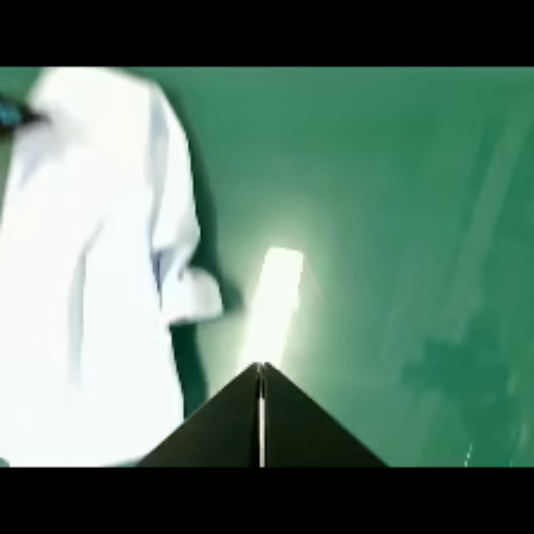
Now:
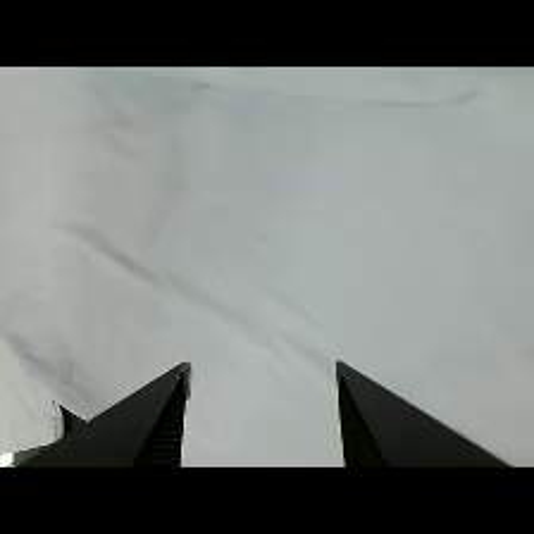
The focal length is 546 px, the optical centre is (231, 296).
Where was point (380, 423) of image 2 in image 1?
on the gripper
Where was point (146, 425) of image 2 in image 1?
on the gripper
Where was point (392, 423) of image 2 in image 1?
on the gripper
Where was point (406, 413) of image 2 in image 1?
on the gripper
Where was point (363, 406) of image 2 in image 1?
on the gripper
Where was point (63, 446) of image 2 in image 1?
on the gripper
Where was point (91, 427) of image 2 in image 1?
on the gripper
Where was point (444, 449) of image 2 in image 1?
on the gripper
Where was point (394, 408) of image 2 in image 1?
on the gripper
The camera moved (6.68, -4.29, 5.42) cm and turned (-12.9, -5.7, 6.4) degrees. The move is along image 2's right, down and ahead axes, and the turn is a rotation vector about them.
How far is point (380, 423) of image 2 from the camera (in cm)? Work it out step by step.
Same point in image 1: it moves with the camera, so can't triangulate
Estimated depth ≈ 12.4 cm
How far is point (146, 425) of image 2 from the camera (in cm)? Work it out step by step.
Same point in image 1: it moves with the camera, so can't triangulate
Estimated depth ≈ 12.6 cm
